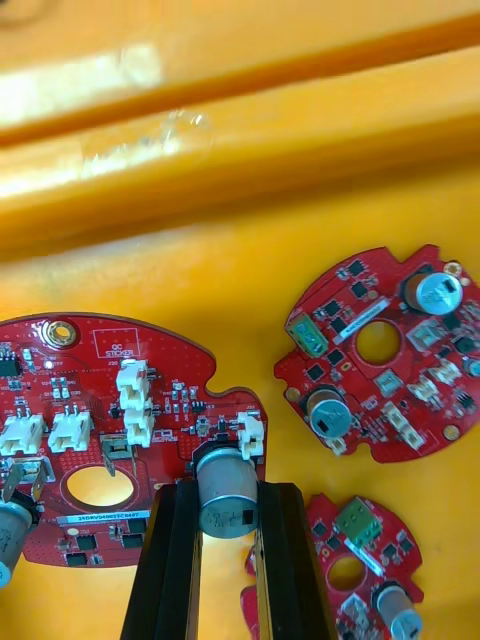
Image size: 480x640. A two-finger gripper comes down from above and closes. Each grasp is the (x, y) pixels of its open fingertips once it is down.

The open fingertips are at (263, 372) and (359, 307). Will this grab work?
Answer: Yes

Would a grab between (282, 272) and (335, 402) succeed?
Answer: No

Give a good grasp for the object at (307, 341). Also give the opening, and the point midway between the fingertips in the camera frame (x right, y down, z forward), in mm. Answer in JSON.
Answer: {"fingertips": [[274, 357], [340, 311]], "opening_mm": 33, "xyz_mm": [32, 10, 163]}

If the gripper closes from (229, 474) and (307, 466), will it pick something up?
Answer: No

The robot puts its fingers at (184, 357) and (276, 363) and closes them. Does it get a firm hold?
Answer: No

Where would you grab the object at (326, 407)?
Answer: [[283, 424], [369, 390]]

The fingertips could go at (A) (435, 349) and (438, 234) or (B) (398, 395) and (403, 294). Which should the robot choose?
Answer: A

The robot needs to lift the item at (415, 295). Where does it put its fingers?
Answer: [[420, 339], [433, 246]]

